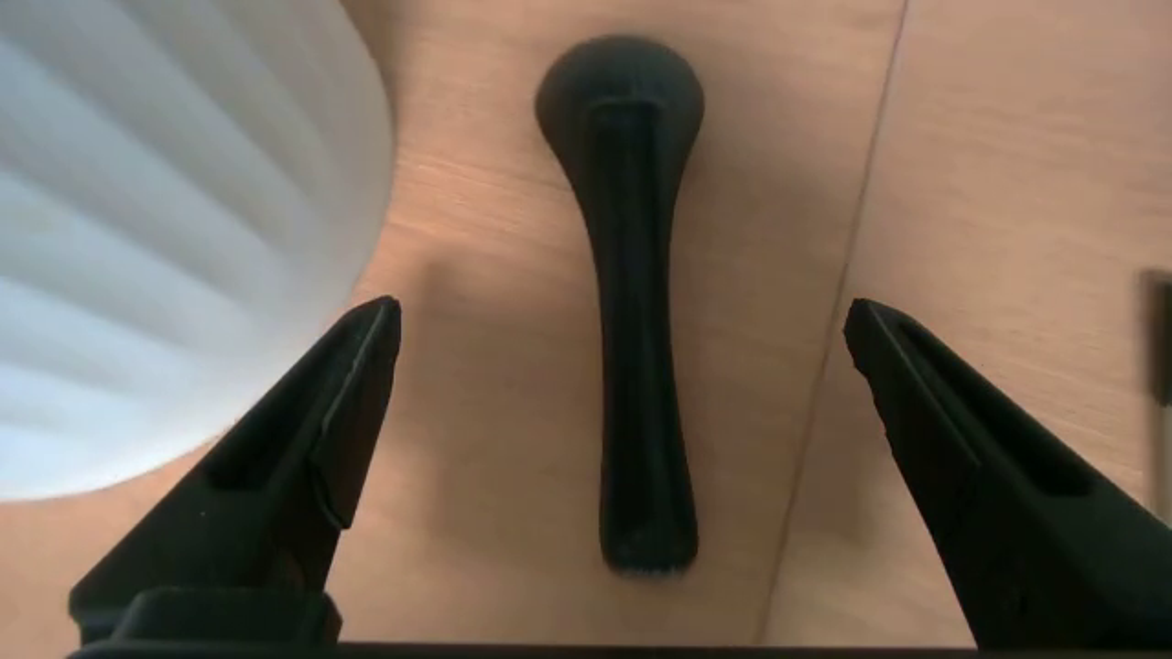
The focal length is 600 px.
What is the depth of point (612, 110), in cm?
16.1
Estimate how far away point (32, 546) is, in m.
0.150
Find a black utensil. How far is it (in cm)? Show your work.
Position in the image: (623, 291)
Edge pixels: (609, 37), (688, 564)
Size in the image = √((688 − 609)² + (564 − 37)²) = 533 px
True size ≈ 14.2 cm
Depth = focal length × true size / size in the image = 600 × 14.2 / 533 = 16.0 cm
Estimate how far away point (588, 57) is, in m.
0.169
